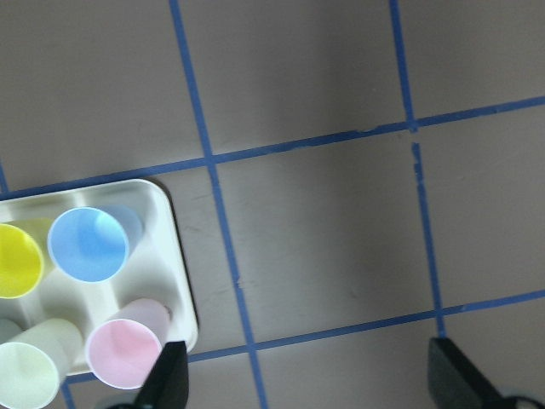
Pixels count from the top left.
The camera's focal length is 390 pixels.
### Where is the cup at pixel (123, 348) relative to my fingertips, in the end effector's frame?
0.175 metres to the left, 0.124 metres down and 0.247 metres forward

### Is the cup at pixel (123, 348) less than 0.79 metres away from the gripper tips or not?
yes

